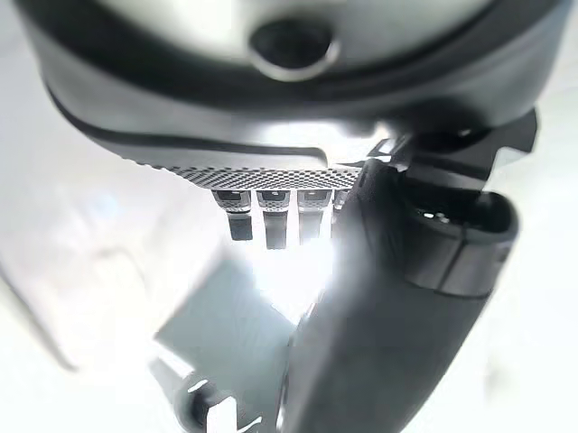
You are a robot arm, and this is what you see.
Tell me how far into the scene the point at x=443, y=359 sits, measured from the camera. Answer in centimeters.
6.5 centimeters.

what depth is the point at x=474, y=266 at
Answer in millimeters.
Roughly 57 millimeters.

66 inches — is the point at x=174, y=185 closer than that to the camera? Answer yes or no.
yes

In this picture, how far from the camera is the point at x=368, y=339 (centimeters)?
That's 6.7 centimeters.

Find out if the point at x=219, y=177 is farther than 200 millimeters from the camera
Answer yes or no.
no

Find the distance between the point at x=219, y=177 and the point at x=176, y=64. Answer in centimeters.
About 4.5 centimeters, straight-line.

